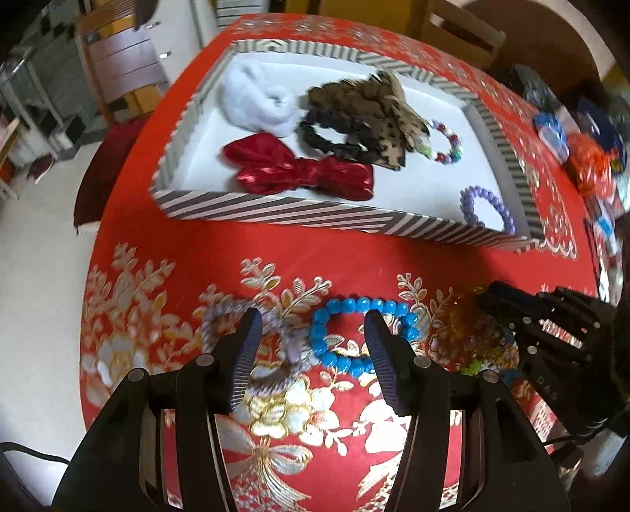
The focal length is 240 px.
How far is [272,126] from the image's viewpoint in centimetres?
16.7

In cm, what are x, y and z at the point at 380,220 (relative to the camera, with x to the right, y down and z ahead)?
(4.2, -2.3, 14.5)

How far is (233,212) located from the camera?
14.2cm

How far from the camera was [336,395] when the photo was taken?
132 millimetres

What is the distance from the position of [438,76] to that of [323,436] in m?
0.390

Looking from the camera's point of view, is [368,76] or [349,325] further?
[368,76]

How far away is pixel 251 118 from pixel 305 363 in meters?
0.180

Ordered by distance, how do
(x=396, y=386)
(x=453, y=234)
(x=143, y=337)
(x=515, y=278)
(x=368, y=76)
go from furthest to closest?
1. (x=368, y=76)
2. (x=515, y=278)
3. (x=453, y=234)
4. (x=143, y=337)
5. (x=396, y=386)

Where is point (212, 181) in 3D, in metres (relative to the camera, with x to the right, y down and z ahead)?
(-0.073, -0.056, 0.162)

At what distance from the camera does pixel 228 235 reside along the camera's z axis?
0.505 feet

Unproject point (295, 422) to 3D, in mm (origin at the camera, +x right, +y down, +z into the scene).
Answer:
(-10, 100, 123)

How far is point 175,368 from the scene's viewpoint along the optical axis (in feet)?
0.401

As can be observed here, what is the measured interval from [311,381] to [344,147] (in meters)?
0.159

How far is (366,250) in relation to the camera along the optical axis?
164 millimetres

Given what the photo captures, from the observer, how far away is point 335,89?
0.186 m

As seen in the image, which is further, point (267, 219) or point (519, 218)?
point (519, 218)

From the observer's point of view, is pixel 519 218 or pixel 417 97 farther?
pixel 417 97

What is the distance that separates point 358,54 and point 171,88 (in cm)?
22.5

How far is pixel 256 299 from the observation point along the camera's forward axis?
144 millimetres

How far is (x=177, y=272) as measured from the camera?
14.1cm

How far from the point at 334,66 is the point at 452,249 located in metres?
0.246

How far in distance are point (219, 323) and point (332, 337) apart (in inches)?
2.72

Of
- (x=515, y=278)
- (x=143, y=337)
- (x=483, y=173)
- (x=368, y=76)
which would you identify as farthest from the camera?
(x=368, y=76)
